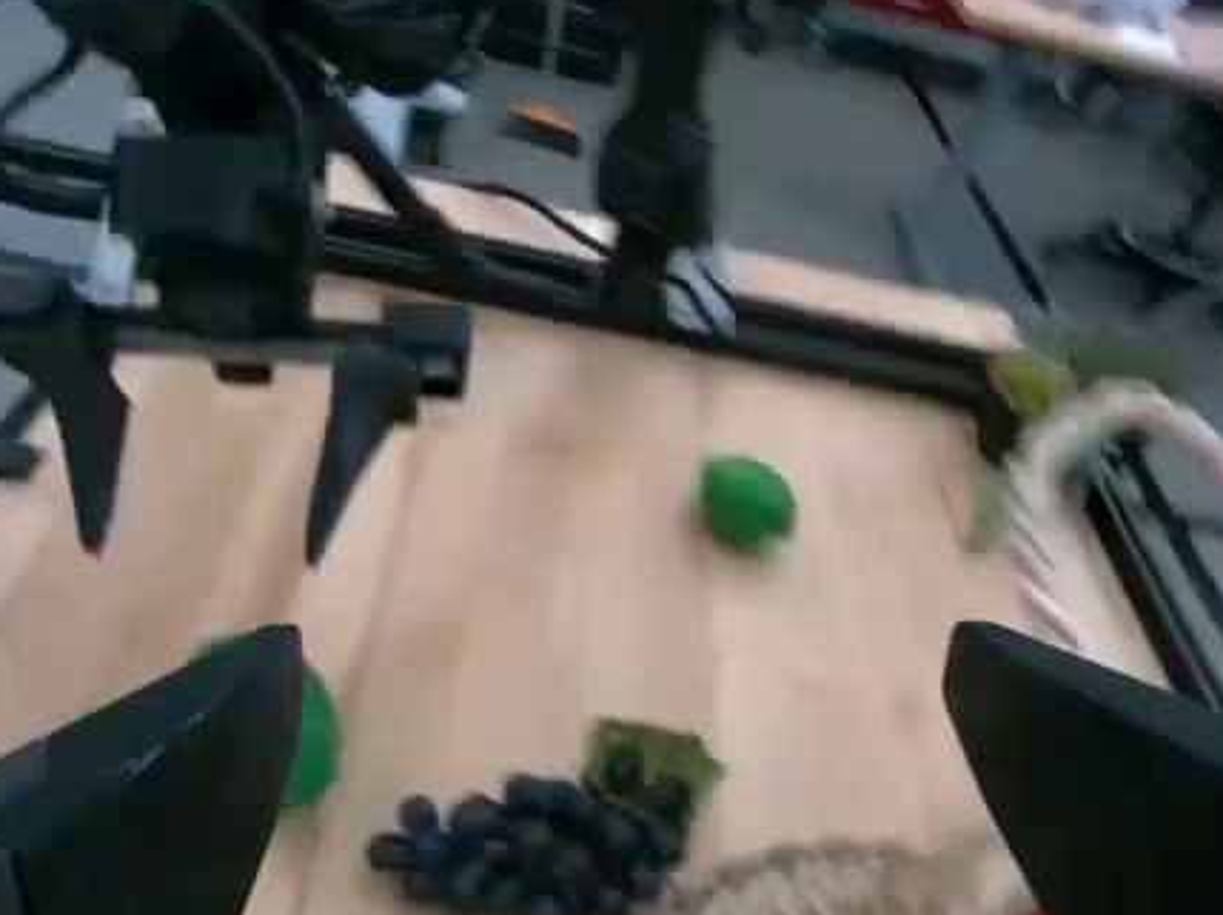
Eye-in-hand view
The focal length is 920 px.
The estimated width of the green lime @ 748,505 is 56 mm.
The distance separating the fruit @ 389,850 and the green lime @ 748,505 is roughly 295 mm.
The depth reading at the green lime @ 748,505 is 557 mm.
